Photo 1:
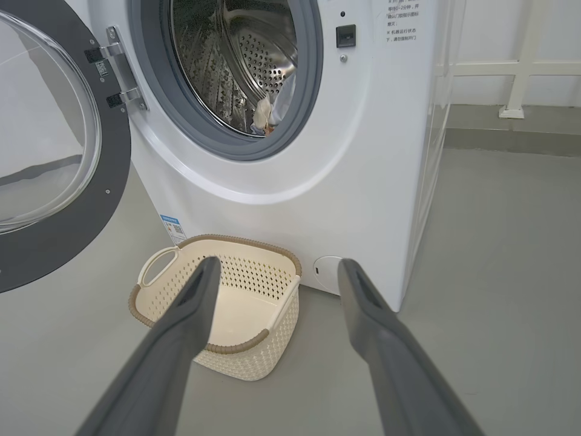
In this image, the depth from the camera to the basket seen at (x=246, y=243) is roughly 57.1 cm.
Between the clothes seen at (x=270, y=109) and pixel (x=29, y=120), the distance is 36.5 cm.
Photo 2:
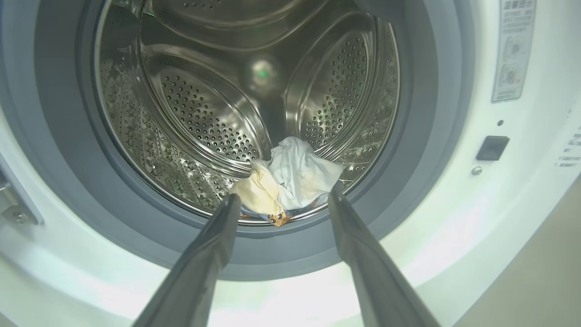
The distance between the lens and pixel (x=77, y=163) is 16.3 cm.
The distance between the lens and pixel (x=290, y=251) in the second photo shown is 23.8 cm.
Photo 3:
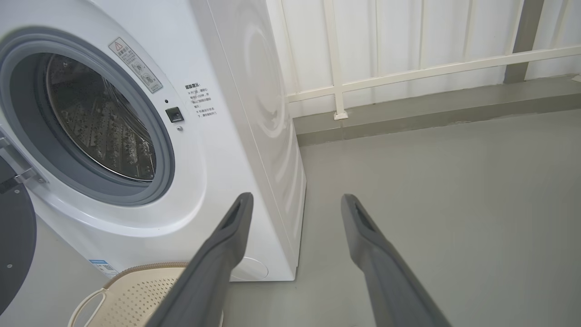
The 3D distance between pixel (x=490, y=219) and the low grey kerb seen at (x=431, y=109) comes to 61.4 cm.
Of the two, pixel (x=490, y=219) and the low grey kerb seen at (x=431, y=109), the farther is the low grey kerb seen at (x=431, y=109).
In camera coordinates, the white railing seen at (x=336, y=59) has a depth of 96.4 cm.
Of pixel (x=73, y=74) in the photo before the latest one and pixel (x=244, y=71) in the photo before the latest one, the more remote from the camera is pixel (x=244, y=71) in the photo before the latest one.
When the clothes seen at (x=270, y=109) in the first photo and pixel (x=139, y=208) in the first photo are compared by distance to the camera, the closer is the clothes seen at (x=270, y=109) in the first photo.
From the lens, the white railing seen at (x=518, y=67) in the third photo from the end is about 85.7 cm away.
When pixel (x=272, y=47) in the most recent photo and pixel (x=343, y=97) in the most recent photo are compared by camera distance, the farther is pixel (x=343, y=97) in the most recent photo.
